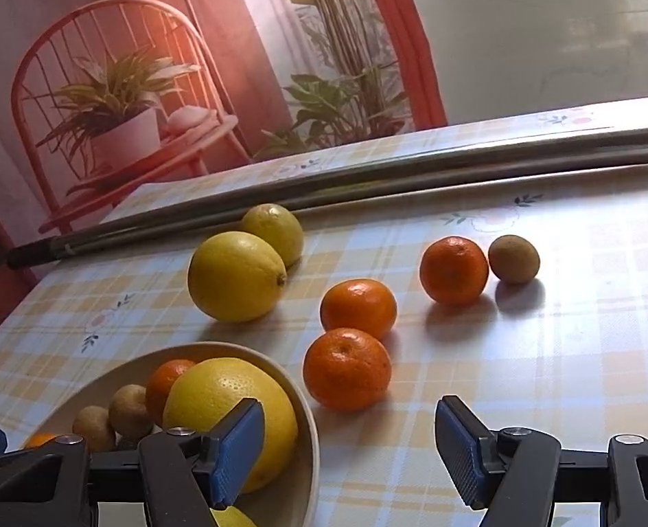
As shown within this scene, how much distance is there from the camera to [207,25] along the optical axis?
0.933 metres

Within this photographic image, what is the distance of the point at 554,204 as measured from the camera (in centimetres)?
30.5

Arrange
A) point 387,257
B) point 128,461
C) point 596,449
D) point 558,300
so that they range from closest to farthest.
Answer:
point 128,461 → point 596,449 → point 558,300 → point 387,257

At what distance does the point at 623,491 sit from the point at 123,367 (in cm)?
27.2

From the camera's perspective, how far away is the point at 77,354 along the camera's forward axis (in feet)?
1.227

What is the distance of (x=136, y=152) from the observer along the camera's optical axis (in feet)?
3.157

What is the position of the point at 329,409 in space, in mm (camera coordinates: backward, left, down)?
(-235, -2, 68)

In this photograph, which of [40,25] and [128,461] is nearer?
[128,461]

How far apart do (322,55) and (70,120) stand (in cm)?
54.3

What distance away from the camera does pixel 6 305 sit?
93.8 cm

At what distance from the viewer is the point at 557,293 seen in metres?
0.242

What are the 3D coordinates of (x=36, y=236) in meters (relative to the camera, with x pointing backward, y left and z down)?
(-0.936, 0.590, -0.060)

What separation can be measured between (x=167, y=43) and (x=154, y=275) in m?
0.671

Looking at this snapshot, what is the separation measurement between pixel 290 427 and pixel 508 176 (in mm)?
239

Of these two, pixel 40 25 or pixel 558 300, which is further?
pixel 40 25

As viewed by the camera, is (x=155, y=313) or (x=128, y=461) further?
(x=155, y=313)

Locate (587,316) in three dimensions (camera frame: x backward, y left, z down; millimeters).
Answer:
(-221, -125, 24)

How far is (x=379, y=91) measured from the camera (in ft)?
3.718

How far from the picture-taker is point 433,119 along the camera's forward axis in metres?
1.220

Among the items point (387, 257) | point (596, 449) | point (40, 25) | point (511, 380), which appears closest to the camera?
point (596, 449)

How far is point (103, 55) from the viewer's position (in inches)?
34.19

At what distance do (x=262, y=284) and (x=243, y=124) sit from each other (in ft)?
2.686

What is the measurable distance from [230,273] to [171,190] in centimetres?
37.4
